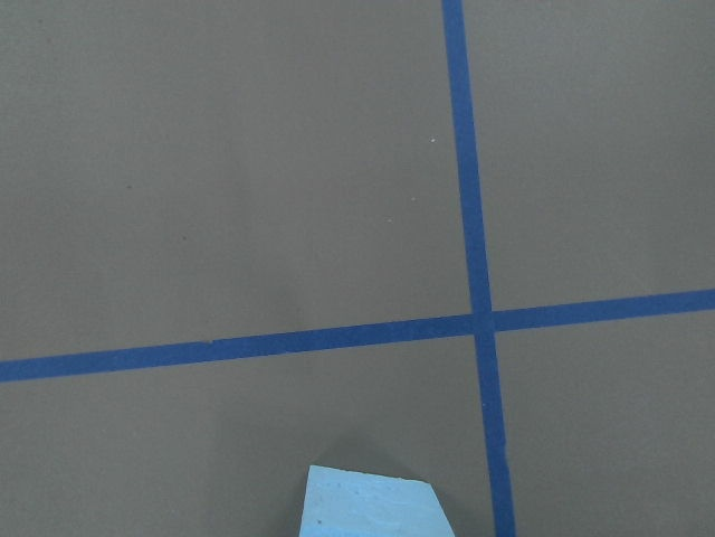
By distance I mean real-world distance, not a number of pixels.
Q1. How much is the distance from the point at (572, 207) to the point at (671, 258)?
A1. Approximately 5.5 cm.

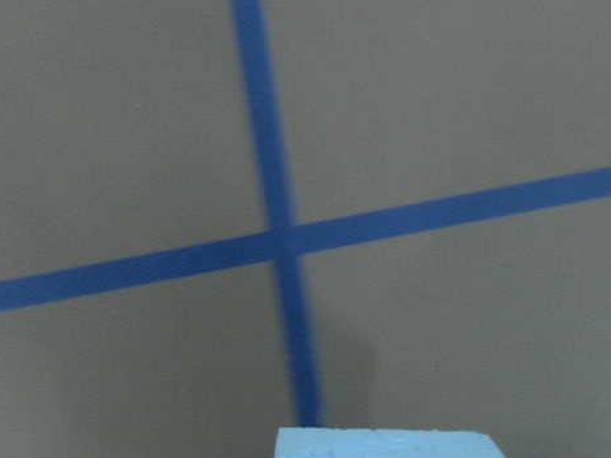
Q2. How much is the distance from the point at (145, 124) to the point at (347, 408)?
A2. Approximately 11.8 cm.

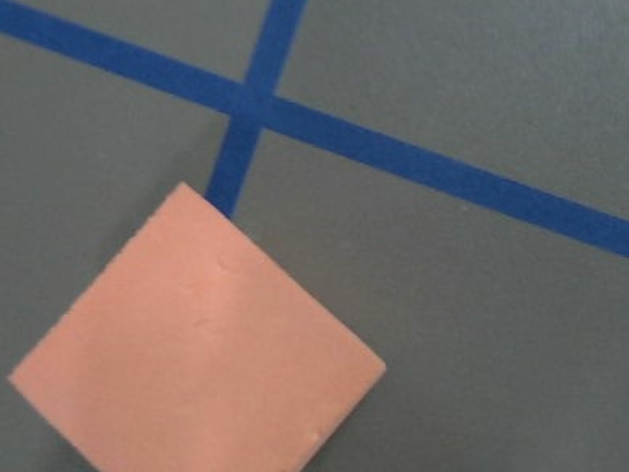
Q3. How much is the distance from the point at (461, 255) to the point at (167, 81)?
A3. Approximately 10.2 cm.

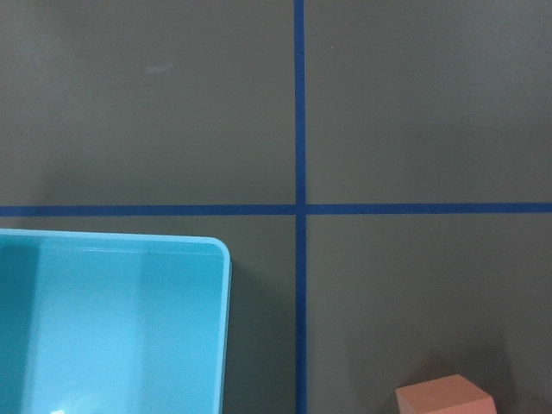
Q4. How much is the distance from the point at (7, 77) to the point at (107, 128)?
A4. Approximately 12.0 cm.

